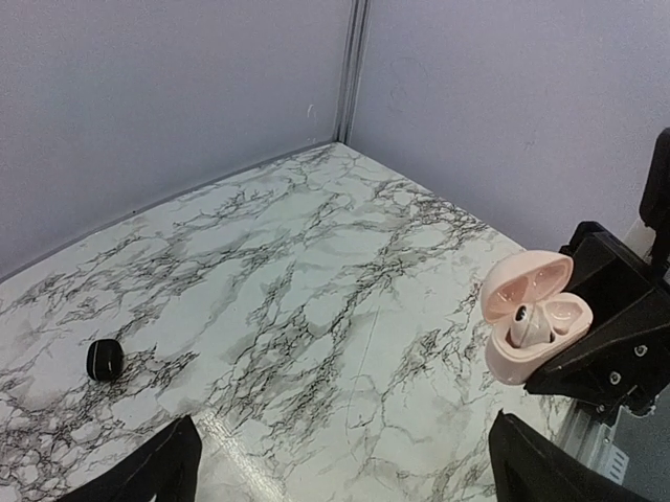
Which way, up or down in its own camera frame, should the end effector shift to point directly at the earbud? Up.
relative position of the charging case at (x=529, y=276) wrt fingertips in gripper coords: 7.0 cm right, 3.0 cm up and 4.5 cm forward.
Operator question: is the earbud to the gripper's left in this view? no
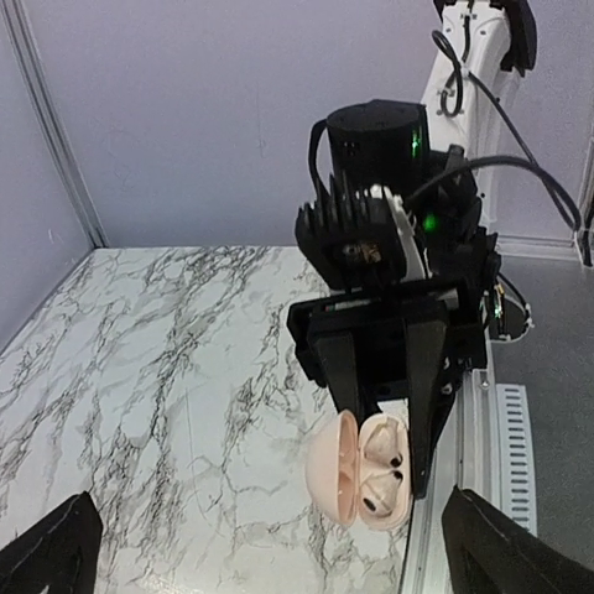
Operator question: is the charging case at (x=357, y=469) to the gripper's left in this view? no
